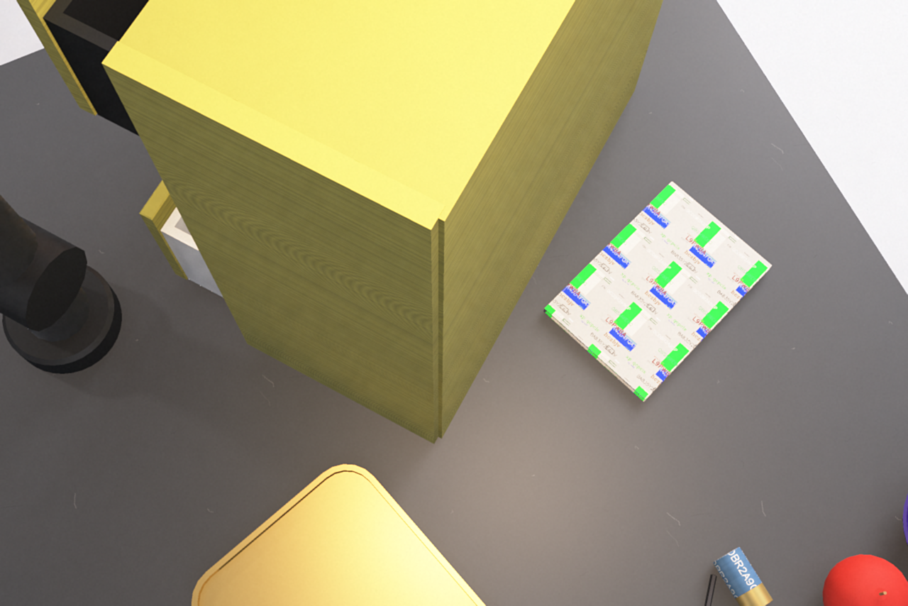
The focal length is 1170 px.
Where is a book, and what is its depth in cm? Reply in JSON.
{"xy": [657, 290], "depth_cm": 106.6}
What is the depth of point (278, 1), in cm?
61.2
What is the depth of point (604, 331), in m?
1.053
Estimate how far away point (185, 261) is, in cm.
100.4
